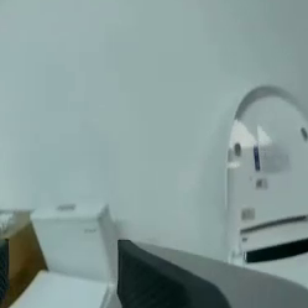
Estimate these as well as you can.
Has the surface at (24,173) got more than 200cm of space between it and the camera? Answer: no
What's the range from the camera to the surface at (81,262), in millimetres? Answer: 701
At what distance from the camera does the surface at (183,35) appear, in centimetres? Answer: 70.5
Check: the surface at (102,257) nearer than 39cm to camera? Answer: no
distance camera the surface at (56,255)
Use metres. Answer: 0.713
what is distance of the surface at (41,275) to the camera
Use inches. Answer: 26.5
